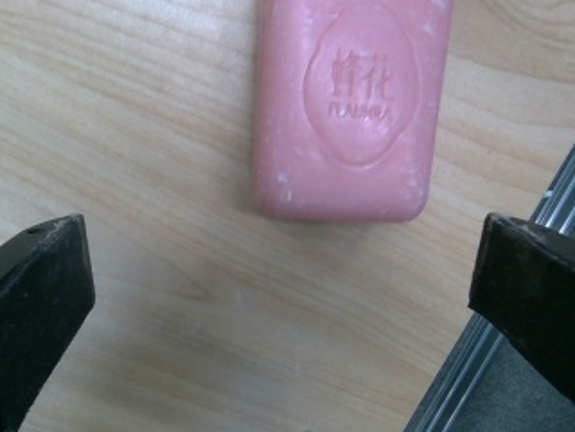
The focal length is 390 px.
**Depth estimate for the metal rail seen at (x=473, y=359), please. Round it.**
That's 0.98 metres.

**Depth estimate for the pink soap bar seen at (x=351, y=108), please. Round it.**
That's 0.11 metres.

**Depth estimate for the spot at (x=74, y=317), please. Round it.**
That's 0.08 metres.

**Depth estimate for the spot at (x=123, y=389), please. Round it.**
That's 0.14 metres.

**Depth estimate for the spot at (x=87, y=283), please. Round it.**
That's 0.09 metres.

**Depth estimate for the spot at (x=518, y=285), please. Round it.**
That's 0.08 metres.

